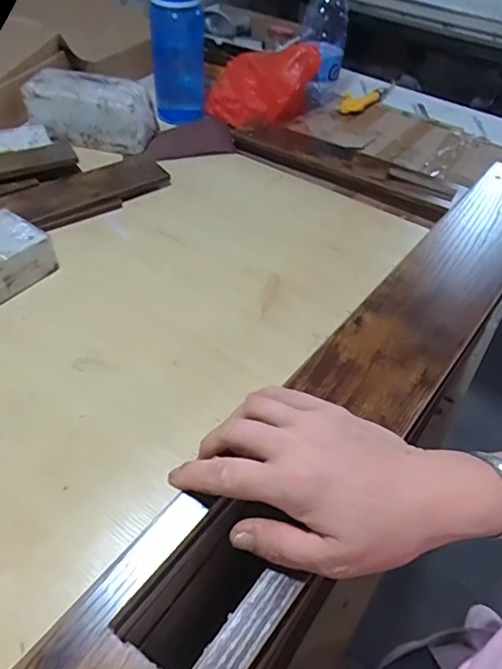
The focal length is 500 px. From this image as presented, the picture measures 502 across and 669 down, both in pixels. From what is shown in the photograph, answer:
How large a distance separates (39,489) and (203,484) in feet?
0.97

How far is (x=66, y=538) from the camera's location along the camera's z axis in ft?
1.55

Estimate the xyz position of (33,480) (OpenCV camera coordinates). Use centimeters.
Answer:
(-22.1, 14.8, 50.6)

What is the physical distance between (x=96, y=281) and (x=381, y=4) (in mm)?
1609

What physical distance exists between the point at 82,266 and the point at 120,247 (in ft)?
0.21

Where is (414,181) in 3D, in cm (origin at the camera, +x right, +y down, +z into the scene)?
(29.2, -27.2, 88.6)

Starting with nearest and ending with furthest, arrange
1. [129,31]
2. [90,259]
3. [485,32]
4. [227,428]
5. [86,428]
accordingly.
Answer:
[227,428]
[86,428]
[90,259]
[129,31]
[485,32]

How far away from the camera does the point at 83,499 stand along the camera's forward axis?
19.53 inches

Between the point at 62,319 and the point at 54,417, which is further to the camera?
the point at 62,319

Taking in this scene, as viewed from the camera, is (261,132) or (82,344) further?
(261,132)

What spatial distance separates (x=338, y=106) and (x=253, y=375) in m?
0.82

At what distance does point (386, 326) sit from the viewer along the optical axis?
38.9cm

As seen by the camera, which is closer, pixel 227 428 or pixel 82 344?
pixel 227 428

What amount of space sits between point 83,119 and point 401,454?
2.861 ft

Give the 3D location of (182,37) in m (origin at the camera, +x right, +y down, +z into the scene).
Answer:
(-0.135, -0.588, 0.984)

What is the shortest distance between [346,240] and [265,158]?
0.27m

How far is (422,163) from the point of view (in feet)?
3.23

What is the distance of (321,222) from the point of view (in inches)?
32.65

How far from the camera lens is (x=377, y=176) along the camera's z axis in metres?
0.87

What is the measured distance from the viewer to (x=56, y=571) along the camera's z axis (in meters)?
0.45

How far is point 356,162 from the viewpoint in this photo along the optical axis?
89.0 centimetres

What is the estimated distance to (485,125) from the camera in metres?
1.13

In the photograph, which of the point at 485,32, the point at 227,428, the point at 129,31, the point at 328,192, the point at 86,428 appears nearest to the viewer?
the point at 227,428
